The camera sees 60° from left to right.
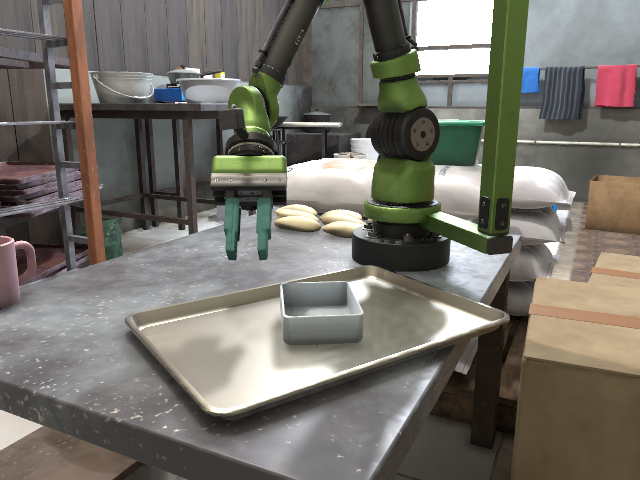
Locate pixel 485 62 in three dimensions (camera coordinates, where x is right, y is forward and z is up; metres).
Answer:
(1.362, 4.518, 1.461)

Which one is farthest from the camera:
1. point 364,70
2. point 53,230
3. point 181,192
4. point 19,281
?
point 364,70

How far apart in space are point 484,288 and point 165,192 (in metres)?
2.829

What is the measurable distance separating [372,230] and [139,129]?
2.640 meters

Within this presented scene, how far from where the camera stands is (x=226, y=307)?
72.0cm

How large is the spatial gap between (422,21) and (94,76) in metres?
3.070

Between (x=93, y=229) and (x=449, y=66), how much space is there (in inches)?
144.78

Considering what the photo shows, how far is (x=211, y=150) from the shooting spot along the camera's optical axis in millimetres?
3957

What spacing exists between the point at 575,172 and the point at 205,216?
2894 mm

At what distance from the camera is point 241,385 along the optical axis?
0.523 m

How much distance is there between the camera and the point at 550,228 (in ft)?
5.314

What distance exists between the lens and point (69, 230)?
1.892m

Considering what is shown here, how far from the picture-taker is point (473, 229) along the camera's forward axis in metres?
0.785

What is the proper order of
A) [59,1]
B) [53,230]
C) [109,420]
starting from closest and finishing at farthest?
[109,420]
[59,1]
[53,230]

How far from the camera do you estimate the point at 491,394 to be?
1.188 m

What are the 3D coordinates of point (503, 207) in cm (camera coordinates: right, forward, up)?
(24.4, 72.9, 4.3)

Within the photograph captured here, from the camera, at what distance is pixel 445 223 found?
834 millimetres

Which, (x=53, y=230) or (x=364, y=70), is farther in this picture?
(x=364, y=70)

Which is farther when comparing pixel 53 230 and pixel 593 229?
pixel 593 229

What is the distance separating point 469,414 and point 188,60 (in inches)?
129.64

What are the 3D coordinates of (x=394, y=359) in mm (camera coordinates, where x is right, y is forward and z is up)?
(74, 545, -119)

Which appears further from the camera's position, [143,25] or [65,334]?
[143,25]

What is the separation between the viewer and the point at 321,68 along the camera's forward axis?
16.854ft
